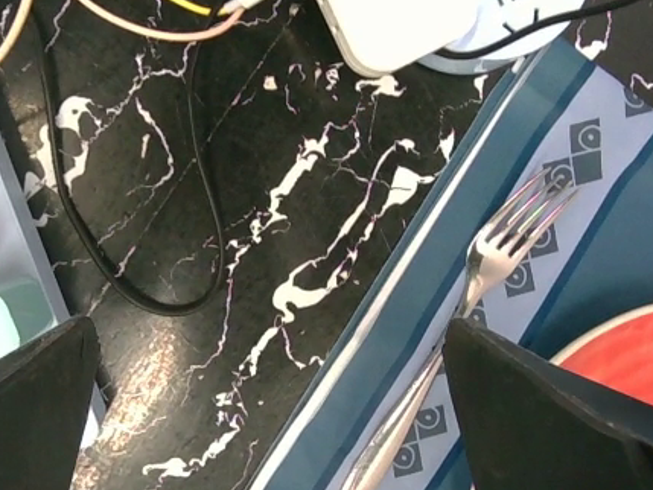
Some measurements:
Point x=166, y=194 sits 273 mm from the camera.
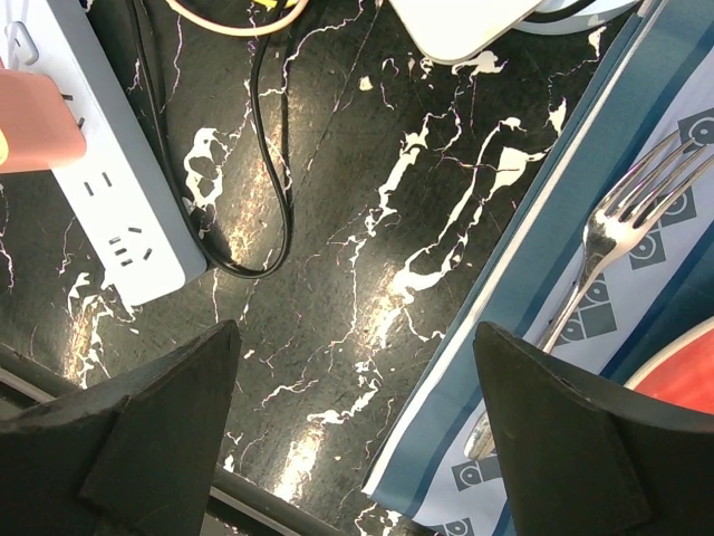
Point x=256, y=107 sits 222 mm from the camera.
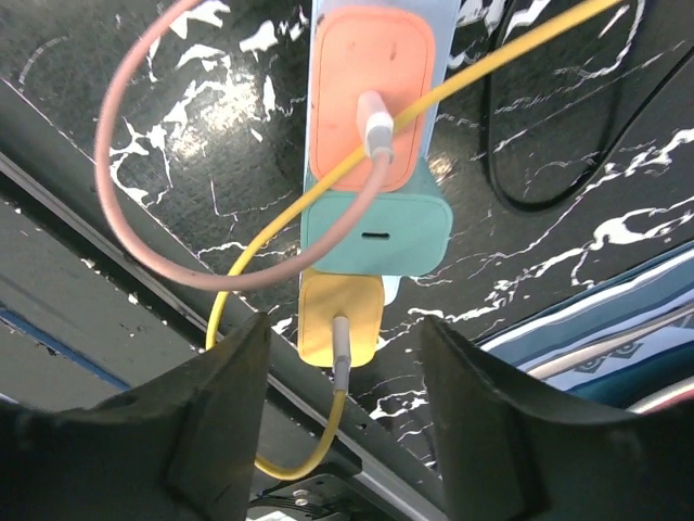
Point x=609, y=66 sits 164 mm from the camera.
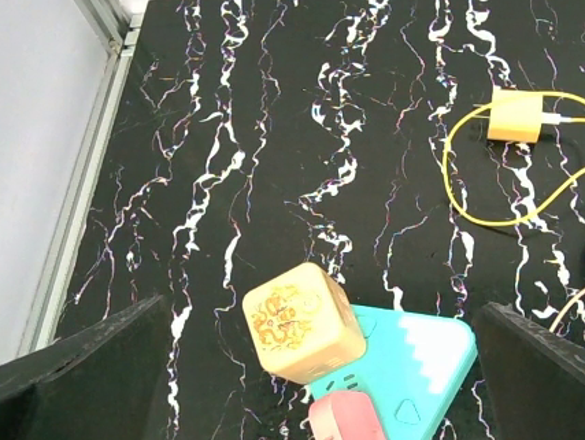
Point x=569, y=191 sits 424 mm from the camera.
